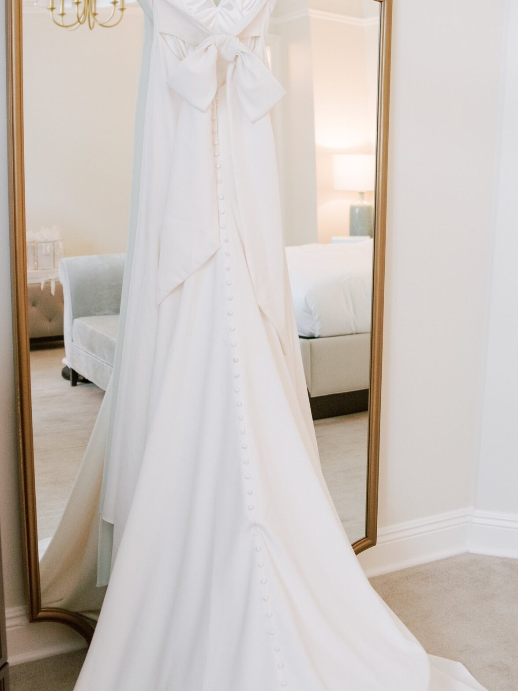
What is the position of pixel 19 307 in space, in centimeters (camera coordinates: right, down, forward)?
(-55, -9, 206)

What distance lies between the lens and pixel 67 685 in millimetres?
2208

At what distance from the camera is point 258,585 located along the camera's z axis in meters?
1.75

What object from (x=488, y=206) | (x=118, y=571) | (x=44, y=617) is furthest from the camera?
(x=488, y=206)

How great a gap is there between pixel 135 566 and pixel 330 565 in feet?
1.39

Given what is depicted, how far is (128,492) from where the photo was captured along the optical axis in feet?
6.62

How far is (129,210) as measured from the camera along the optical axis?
2.06 m

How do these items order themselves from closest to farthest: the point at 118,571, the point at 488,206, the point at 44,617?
1. the point at 118,571
2. the point at 44,617
3. the point at 488,206

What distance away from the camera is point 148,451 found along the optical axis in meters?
1.84

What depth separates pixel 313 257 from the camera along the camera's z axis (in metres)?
2.36

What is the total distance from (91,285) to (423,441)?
1243mm

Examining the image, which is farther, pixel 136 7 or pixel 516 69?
pixel 516 69

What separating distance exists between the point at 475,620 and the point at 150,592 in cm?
111

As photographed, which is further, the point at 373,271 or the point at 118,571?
the point at 373,271

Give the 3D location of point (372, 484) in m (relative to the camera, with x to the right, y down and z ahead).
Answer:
(0.35, 0.42, 2.64)

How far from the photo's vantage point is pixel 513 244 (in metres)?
2.73

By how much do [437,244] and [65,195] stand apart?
3.85 ft

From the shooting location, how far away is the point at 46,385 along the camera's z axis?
2.12 meters

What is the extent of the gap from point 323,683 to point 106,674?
45cm

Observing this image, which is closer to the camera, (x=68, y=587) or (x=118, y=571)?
(x=118, y=571)

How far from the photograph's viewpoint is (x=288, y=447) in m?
1.89

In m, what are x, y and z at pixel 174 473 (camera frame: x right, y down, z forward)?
(-0.18, 0.27, 1.86)

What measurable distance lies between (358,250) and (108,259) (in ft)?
2.42
